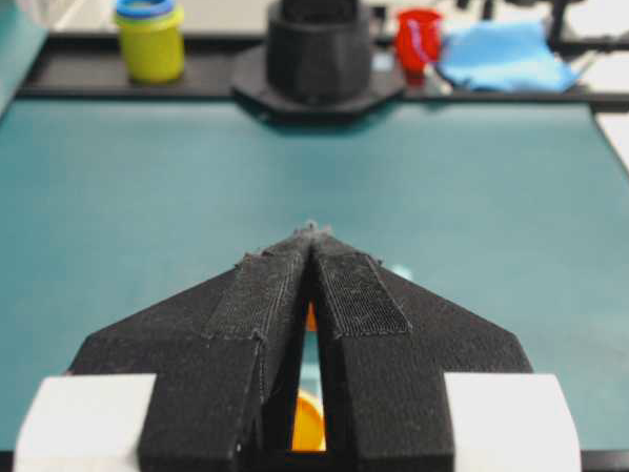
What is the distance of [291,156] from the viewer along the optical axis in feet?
1.471

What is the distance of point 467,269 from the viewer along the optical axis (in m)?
0.343

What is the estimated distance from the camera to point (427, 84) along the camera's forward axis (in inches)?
20.83

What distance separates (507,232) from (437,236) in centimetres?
4.0

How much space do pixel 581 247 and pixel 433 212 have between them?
0.082 metres

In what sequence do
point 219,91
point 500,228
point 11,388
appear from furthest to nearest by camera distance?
point 219,91 > point 500,228 > point 11,388

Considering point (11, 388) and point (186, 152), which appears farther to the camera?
point (186, 152)

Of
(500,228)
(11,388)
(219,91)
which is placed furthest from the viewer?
(219,91)

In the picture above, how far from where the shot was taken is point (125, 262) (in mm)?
344

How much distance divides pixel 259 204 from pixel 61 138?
17.0 centimetres

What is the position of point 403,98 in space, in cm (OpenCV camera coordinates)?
(6.9, -10.6, 51.6)

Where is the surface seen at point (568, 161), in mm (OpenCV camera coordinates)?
(170, -50, 448)

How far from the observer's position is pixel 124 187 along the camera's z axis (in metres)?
0.410

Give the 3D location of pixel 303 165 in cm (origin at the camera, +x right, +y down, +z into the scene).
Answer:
(-0.7, -4.6, 43.8)

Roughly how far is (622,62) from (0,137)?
528 millimetres

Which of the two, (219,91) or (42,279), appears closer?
(42,279)

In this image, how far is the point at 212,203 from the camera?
1.301 feet

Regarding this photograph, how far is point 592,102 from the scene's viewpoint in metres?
0.518

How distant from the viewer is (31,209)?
15.24 inches

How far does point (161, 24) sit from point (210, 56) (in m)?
0.083

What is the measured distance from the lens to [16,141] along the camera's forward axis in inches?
18.19

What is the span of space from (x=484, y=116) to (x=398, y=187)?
13.8cm

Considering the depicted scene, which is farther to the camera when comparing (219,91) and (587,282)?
(219,91)
